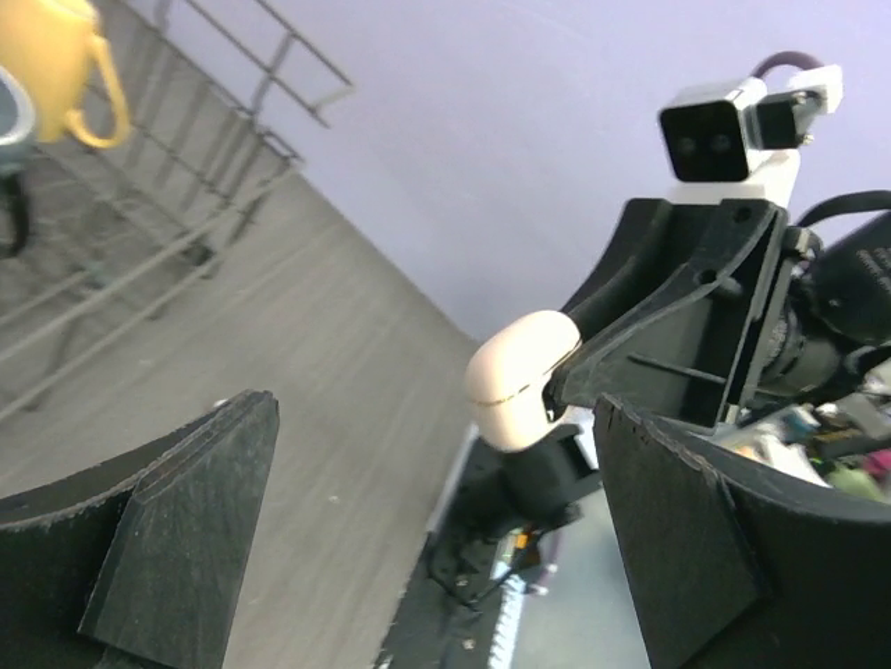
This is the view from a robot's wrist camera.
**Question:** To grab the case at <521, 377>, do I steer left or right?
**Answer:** right

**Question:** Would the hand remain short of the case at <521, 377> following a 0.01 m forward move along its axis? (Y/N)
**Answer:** Y

